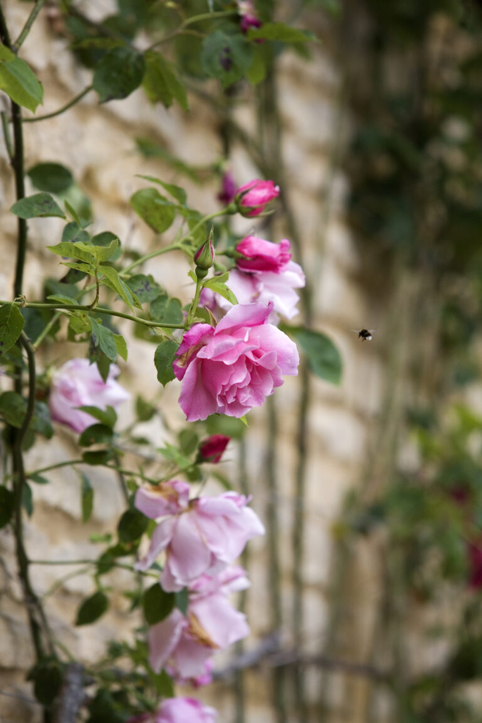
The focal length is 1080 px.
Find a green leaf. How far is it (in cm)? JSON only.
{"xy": [280, 33], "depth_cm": 75.3}
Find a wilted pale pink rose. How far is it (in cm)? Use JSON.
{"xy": [197, 534], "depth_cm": 68.0}
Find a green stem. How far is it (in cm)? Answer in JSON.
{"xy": [174, 246], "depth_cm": 67.4}
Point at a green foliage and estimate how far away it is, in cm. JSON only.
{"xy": [319, 353], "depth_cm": 85.5}
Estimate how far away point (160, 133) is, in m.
1.04
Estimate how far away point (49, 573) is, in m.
0.86
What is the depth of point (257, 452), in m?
1.14
